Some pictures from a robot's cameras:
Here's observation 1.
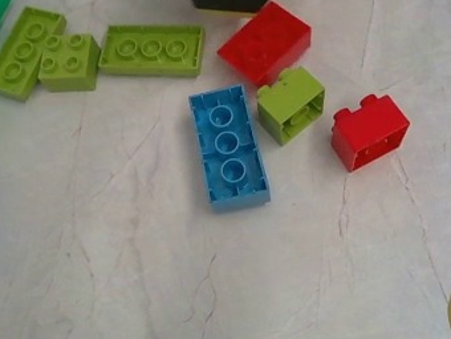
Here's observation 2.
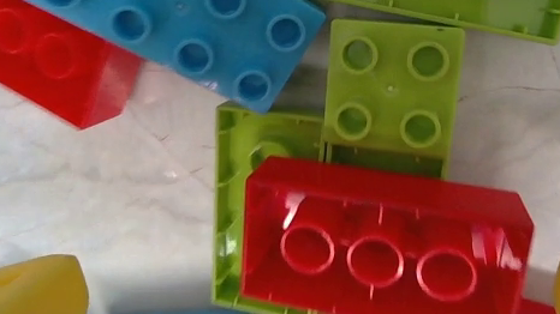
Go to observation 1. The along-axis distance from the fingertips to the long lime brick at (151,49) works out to 9.6in.
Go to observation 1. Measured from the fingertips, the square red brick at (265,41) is 8.8in away.
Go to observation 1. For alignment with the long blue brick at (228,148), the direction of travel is right.
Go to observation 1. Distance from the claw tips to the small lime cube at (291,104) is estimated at 7.4in.
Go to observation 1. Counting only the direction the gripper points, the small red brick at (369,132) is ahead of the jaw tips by 6.1in.
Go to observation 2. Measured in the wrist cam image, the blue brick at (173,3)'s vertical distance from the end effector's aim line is 1.7in up.
